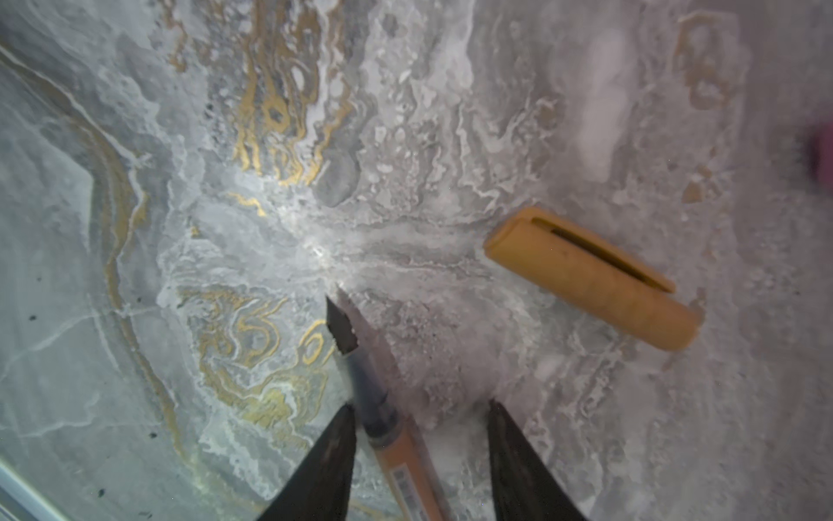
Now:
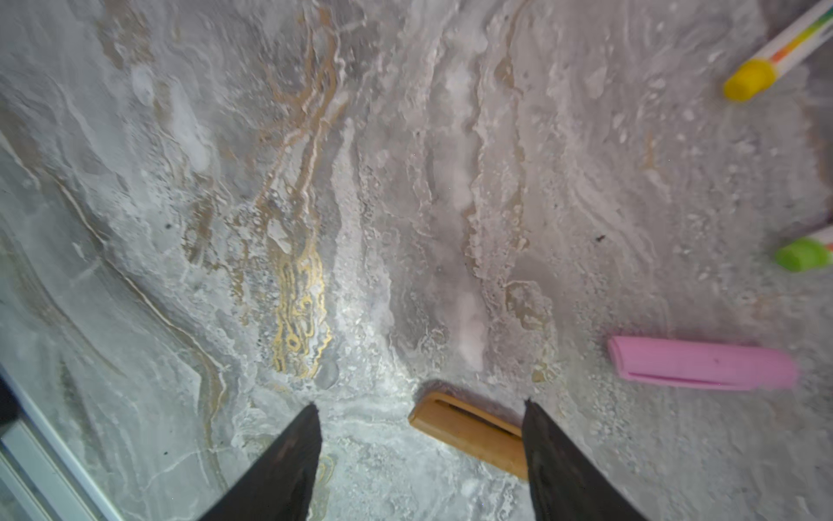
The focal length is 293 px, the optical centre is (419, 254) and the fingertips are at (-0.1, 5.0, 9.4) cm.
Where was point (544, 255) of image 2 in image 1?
out of view
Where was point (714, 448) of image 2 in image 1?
out of view
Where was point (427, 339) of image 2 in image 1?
[525, 119]
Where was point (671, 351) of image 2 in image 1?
out of view
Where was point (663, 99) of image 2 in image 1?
out of view
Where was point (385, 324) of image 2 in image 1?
[454, 86]
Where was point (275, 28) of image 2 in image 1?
out of view
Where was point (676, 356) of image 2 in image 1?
out of view
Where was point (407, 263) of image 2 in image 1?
out of view
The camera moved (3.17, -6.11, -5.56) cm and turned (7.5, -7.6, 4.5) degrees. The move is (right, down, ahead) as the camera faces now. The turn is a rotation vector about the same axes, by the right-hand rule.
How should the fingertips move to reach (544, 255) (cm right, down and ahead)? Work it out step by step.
In image 1: out of view, so can't triangulate
Estimated depth ≈ 12.0 cm
Right of the camera = (x - centre x) * depth / focal length = (544 - 419) * 12.0 / 293 = 5.1 cm
Down from the camera = (y - centre y) * depth / focal length = (255 - 254) * 12.0 / 293 = 0.0 cm
From the fingertips = (right, down, depth) - fingertips = (5.1, 0.0, 12.0) - (-0.1, 5.0, 9.4) = (5.2, -5.0, 2.6) cm
Would the fingertips close on that exact spot? no
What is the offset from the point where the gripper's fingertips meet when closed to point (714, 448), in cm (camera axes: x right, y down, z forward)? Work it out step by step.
In image 1: out of view, so can't triangulate
Estimated depth ≈ 11.9 cm
Right of the camera ≈ 12.0 cm
Down from the camera ≈ 7.4 cm
From the fingertips = (right, down, depth) - fingertips = (12.0, 7.4, 11.9) - (-0.1, 5.0, 9.4) = (12.1, 2.4, 2.5) cm
Would the fingertips close on that exact spot? no
